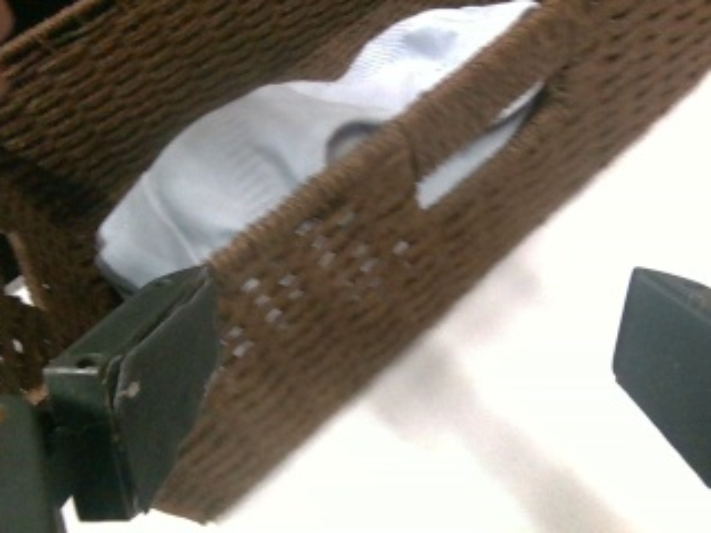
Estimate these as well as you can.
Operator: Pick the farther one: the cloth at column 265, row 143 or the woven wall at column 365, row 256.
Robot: the cloth
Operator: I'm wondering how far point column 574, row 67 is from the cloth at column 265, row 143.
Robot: about 0.140 meters
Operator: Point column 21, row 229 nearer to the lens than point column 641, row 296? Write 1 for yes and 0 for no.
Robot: 0
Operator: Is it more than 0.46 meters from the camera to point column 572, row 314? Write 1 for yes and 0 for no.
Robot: 0
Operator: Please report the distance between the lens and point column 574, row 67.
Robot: about 0.189 meters
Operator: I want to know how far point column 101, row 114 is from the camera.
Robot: about 0.327 meters
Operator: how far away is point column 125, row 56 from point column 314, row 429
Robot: about 0.268 meters
